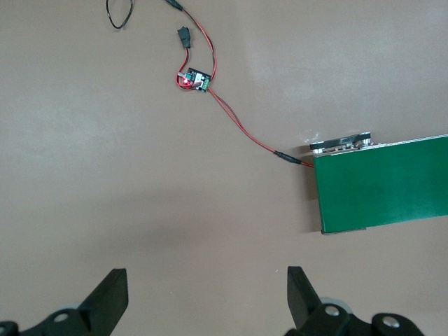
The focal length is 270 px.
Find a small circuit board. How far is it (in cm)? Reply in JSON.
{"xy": [193, 76], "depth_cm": 54.6}
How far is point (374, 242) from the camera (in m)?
0.589
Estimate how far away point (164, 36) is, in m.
0.545
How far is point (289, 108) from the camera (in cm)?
55.5
